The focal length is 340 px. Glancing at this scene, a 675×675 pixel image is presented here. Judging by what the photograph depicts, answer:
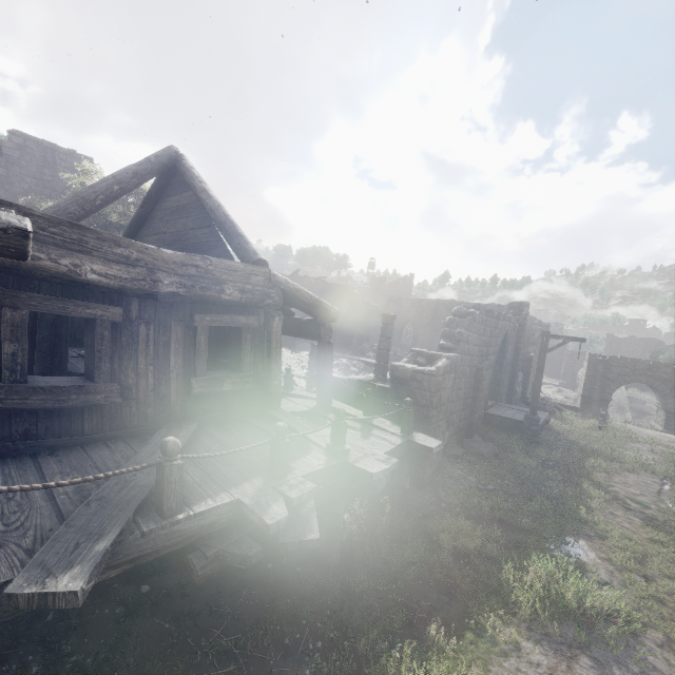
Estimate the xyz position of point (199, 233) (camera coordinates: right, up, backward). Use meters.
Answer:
(-3.41, 2.57, -8.36)

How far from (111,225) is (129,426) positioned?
692 inches

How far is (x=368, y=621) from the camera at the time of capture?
4.86m

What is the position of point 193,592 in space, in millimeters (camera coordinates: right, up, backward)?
(-2128, -3765, -4988)

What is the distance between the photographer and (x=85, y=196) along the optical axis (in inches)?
263

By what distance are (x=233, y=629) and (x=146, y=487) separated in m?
2.47

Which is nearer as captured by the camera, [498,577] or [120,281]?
[120,281]

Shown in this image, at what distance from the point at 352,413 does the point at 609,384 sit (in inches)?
1220

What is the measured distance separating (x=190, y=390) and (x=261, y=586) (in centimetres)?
331

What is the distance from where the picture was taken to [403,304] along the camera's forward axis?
41625 mm

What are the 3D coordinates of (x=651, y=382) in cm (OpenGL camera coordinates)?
(2565, -366, -2759)

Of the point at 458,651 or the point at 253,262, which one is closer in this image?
the point at 458,651

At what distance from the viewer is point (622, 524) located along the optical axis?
816 cm

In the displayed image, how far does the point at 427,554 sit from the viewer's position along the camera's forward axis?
6.45m

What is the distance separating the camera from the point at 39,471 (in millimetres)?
3930

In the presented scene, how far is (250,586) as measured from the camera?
5219 millimetres

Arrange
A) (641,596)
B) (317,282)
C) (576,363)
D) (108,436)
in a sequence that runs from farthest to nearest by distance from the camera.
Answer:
(576,363)
(317,282)
(641,596)
(108,436)

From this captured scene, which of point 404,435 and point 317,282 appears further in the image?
point 317,282

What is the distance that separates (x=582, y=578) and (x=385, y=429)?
413cm

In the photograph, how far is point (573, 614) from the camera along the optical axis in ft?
16.9

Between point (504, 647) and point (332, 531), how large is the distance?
2.81m

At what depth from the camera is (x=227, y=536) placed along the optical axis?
402 centimetres

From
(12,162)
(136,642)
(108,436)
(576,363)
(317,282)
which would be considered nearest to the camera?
(136,642)
